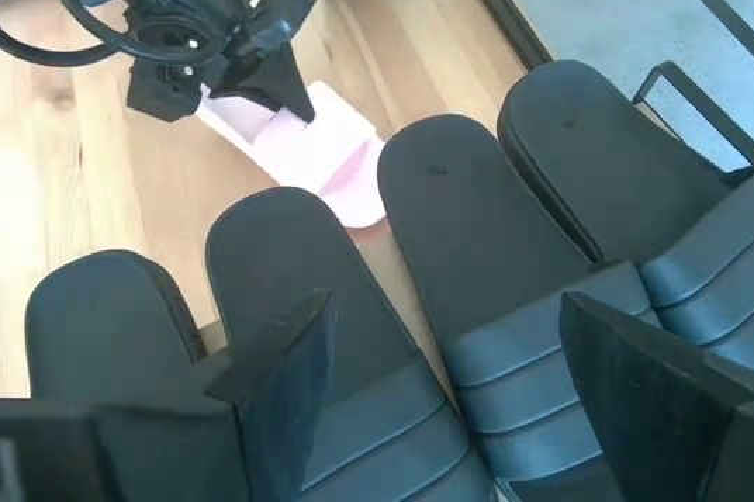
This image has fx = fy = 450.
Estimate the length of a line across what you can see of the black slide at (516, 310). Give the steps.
Physical size ≈ 9.0 cm
Opposite edges: (438, 341), (632, 265)
Size in pixels = √((632 - 438)² + (341 - 265)²) = 208 px
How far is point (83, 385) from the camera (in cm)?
21.1
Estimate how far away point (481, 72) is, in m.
0.492
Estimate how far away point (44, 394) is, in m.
0.211
